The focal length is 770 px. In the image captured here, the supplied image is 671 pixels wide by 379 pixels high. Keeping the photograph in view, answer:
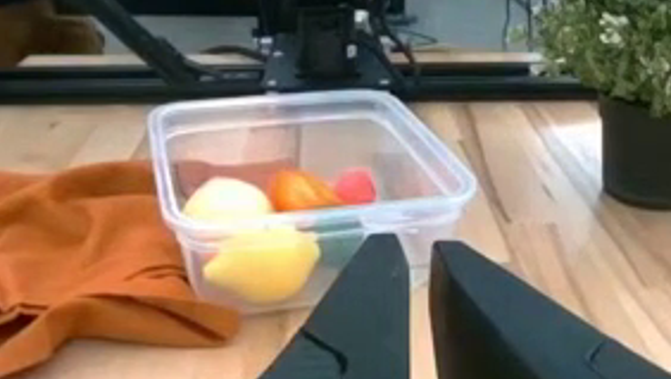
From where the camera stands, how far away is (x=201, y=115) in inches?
19.90

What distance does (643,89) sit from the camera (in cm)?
46.3

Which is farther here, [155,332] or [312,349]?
[155,332]

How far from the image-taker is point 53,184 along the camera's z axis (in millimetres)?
500

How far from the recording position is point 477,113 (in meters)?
0.718

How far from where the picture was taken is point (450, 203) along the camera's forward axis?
40.2 centimetres

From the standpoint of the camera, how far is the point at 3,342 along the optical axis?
38.6cm

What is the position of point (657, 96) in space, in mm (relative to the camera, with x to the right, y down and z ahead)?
(190, -55, 456)

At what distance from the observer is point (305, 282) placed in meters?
0.412

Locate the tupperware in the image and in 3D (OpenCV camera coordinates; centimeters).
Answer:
[405,218], at (3.6, 1.4, 39.9)

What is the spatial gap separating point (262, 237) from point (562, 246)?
0.212m

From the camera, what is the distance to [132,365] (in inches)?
14.98

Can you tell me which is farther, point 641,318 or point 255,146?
point 255,146

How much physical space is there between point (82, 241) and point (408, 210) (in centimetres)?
20.5

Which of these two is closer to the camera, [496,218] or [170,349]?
[170,349]

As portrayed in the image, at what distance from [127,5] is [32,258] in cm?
67.6

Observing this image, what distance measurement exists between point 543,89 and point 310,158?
0.318 metres

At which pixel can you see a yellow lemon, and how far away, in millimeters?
[262,265], 395 millimeters

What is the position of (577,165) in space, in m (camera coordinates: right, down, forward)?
(0.189, -0.019, 0.607)
